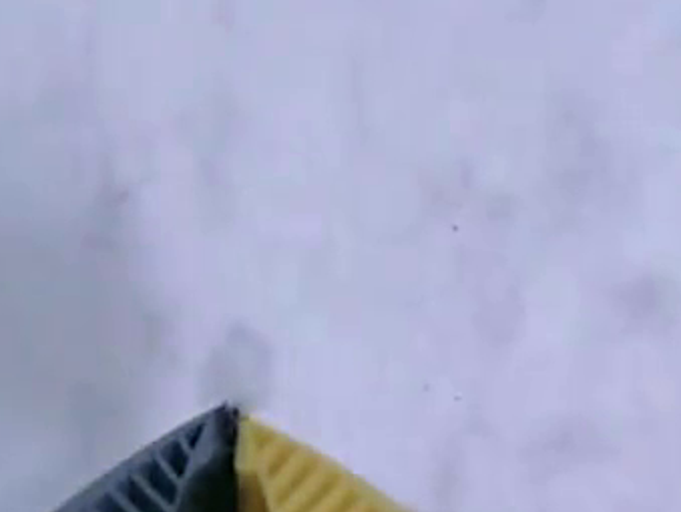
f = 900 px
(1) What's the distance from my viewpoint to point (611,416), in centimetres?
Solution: 15.3 centimetres
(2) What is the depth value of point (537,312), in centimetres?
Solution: 15.1 centimetres
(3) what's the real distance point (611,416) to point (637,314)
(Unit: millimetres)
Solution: 17 millimetres
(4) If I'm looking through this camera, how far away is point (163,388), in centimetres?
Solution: 15.0 centimetres
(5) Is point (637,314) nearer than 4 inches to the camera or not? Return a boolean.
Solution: false
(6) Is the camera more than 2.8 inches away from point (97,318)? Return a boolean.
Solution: true
